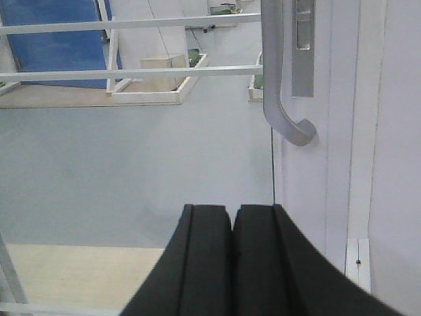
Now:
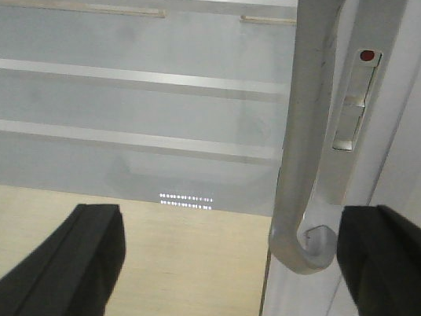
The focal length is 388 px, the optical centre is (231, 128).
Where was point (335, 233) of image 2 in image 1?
[313, 124]
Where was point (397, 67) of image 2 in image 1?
out of view
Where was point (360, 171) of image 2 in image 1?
[318, 64]
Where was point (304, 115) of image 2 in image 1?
[269, 0]
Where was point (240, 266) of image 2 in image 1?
hidden
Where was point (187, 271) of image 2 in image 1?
hidden
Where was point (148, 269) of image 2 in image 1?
hidden
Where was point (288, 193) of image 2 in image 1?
[269, 62]
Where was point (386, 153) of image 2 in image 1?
[331, 47]
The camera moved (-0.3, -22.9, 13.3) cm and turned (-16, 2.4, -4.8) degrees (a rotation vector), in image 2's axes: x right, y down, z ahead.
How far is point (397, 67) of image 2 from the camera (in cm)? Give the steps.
Same point in image 1: out of view, so can't triangulate
Depth by eye ≈ 24.7 cm
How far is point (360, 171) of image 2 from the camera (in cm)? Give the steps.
Same point in image 1: (318, 64)
Lens distortion: small
Corrected for the turn = (318, 64) rotated by (16, -2.4, 4.8) degrees = (318, -47)
Shift in y = -47 - 171 = -218 px
Pixels from centre = -47 - 128 = -175 px
Depth = (focal length * move down - pixels from centre * move ahead) / shift = (388 * (-22.9) - (-175) * 13.3) / (-218) = (-8885.2 - (-2327.5)) / (-218) = -6557.7 / (-218) = 30.1 cm
